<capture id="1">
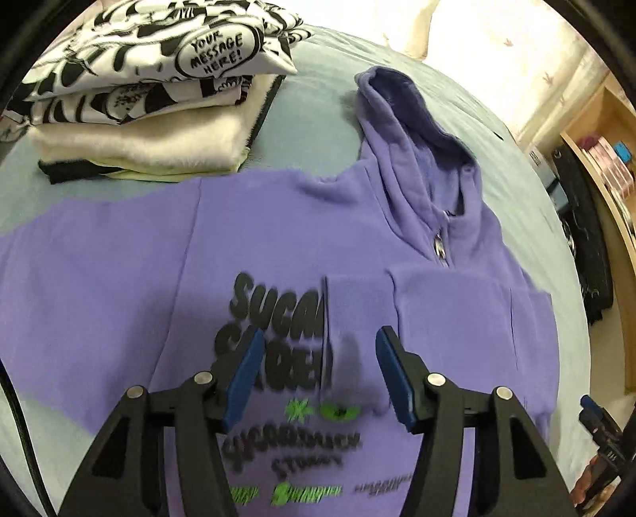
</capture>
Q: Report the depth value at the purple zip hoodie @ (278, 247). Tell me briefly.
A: Depth: 6.7 inches.
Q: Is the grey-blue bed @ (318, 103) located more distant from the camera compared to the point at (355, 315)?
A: Yep.
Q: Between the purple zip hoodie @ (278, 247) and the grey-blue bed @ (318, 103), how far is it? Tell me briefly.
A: Looks like 9.5 inches.
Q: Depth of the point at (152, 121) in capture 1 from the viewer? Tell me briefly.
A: Roughly 5.3 inches.
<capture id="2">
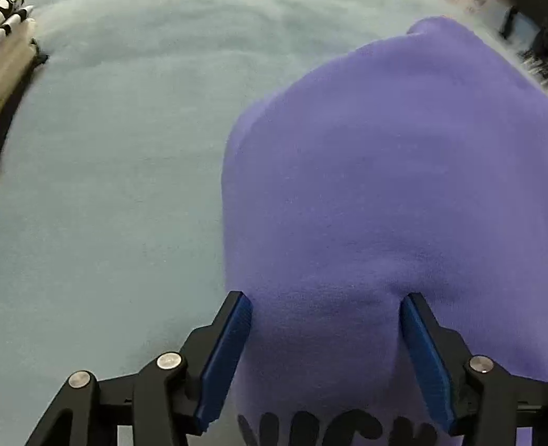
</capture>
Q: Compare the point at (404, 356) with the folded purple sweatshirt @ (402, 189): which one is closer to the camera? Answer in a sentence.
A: That's the point at (404, 356).
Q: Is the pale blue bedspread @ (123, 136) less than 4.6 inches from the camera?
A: Nope.
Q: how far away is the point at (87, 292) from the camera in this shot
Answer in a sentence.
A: I'd say 6.0 inches.
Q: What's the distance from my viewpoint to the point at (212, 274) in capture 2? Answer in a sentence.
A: I'd say 6.3 inches.
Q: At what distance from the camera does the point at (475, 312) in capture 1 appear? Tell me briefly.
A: Roughly 7.7 inches.
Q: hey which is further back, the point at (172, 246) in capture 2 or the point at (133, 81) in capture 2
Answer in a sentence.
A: I'd go with the point at (133, 81) in capture 2.
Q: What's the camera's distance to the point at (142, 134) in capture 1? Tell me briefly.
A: Looks like 5.4 inches.
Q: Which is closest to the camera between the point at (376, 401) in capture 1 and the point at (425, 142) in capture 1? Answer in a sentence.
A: Pretty sure it's the point at (376, 401) in capture 1.
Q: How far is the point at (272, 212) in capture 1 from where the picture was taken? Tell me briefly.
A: Estimated at 7.1 inches.
